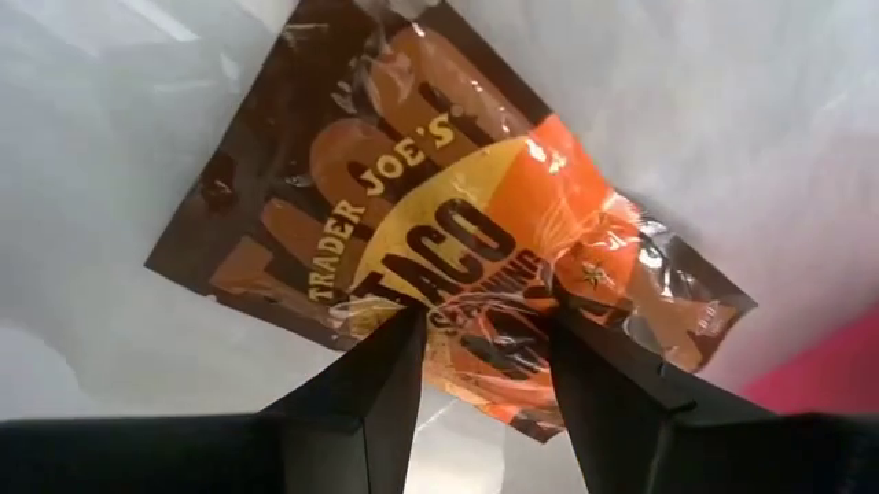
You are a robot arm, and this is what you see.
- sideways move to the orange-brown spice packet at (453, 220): left: 0.9 centimeters
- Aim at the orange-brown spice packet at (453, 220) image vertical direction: up
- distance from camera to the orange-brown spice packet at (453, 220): 9.4 centimeters
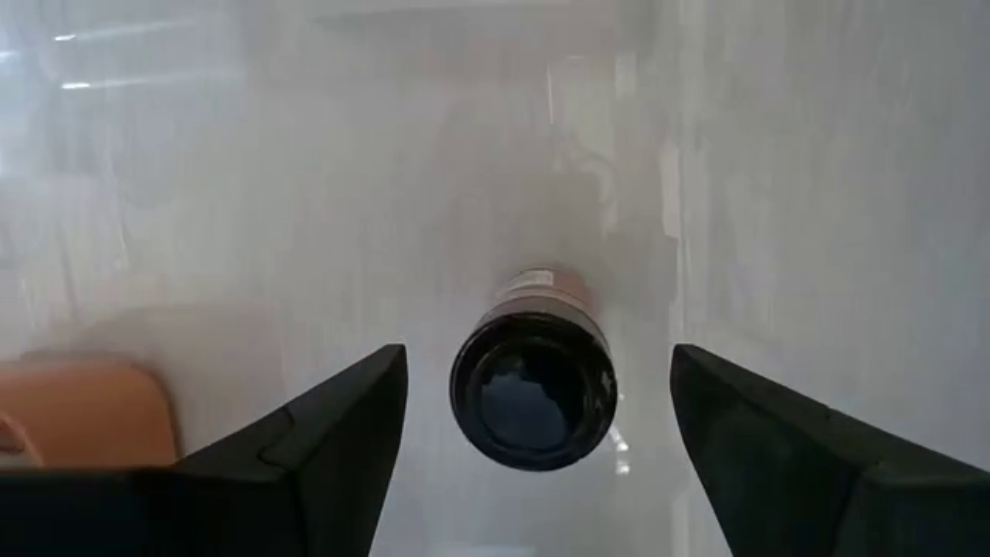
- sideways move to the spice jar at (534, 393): left: 0.1 centimeters
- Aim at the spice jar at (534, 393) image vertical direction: down
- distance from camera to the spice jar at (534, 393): 12.8 centimeters
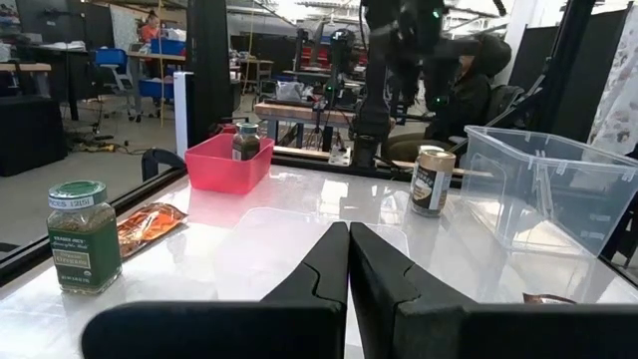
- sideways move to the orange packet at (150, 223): left: 24.6 centimeters
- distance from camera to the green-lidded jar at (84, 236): 30.1 centimeters
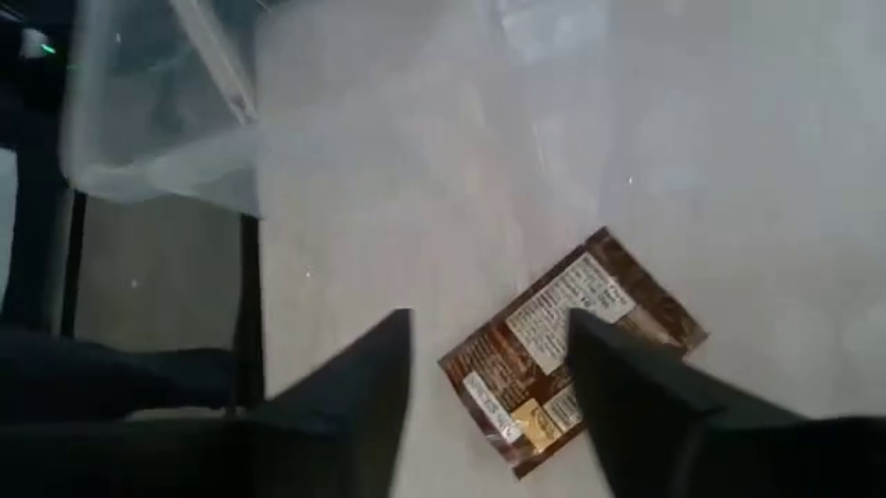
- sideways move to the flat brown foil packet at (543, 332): right: 4.2 centimeters
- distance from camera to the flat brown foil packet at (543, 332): 25.9 centimeters
